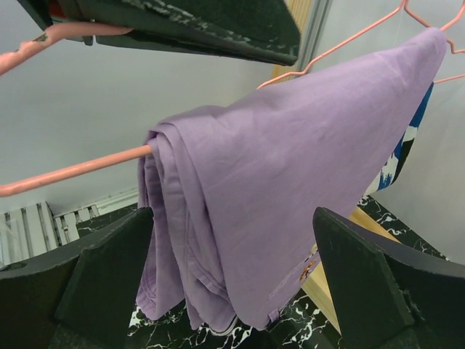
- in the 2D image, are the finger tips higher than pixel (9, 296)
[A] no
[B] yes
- B
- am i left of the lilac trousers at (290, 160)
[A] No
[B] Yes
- B
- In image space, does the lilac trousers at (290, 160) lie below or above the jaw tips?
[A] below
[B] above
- B
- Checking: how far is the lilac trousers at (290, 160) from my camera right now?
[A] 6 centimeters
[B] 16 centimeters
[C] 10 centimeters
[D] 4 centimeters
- B
